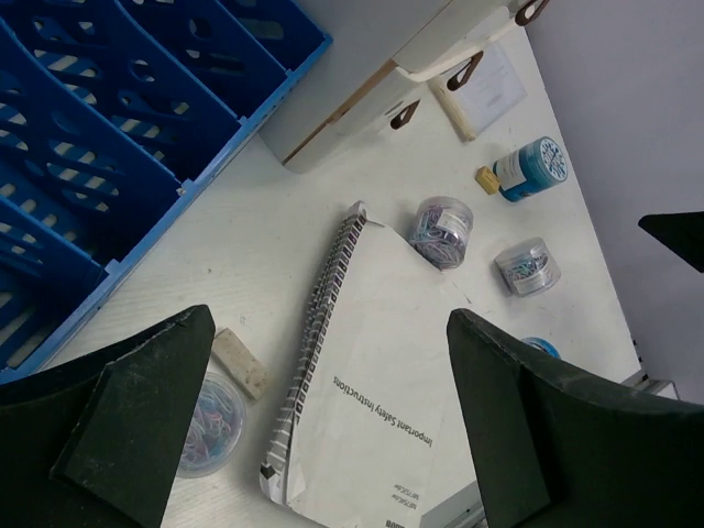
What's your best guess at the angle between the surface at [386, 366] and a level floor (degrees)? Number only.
6
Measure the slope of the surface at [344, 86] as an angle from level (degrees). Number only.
89
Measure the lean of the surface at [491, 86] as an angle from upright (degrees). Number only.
89
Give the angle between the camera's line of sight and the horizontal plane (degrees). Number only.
51
